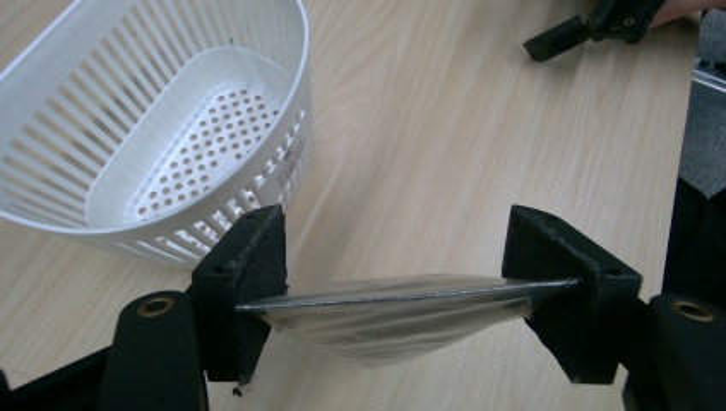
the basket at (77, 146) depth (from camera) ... 19.7 cm
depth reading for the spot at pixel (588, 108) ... 28.8 cm
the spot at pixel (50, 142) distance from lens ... 18.1 cm
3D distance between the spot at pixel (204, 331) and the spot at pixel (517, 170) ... 24.6 cm
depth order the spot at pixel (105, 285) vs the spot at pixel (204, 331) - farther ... The spot at pixel (105, 285)
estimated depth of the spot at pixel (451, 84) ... 28.9 cm
